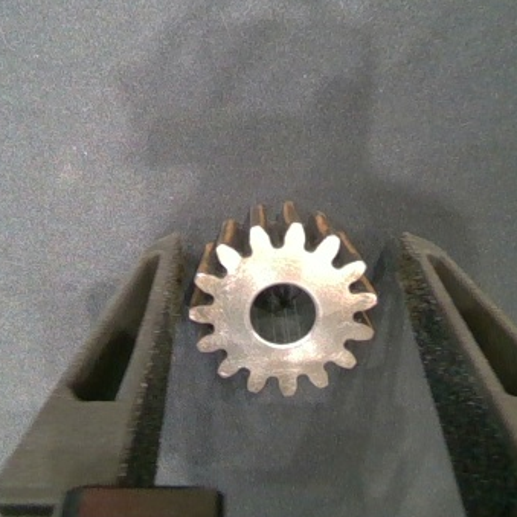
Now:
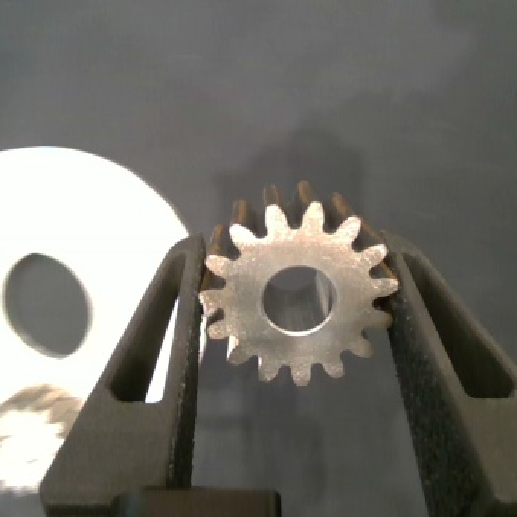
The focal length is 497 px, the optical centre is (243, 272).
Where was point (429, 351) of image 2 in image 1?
on the gripper
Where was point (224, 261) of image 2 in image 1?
moved
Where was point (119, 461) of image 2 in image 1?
on the gripper
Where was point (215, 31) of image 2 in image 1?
out of view
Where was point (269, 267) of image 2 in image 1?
moved
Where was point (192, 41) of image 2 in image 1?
out of view
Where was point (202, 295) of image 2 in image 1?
on the gripper
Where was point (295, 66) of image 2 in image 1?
out of view
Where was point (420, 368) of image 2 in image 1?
on the gripper
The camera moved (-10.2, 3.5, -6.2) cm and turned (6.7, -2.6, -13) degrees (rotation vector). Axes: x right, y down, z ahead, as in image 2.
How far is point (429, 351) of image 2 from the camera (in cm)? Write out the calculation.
In image 1: it moves with the camera, so can't triangulate
Depth: about 8.6 cm
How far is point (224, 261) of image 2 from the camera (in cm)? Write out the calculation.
In image 1: it moved, so can't triangulate
Depth: about 10.2 cm
